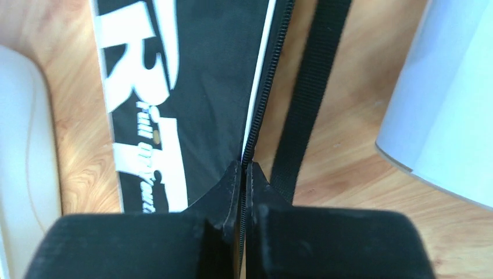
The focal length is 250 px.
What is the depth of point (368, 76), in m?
0.133
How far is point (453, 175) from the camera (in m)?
0.072
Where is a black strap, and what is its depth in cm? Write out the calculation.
Location: (311, 98)
Edges: (293, 93), (322, 101)
Size in the image = sqrt((322 - 293)**2 + (101 - 93)**2) = 30 px
Real size ~ 1.8 cm
Distance from the camera = focal length * real size / size in the image = 250 * 1.8 / 30 = 15.0 cm
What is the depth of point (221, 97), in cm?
16.9
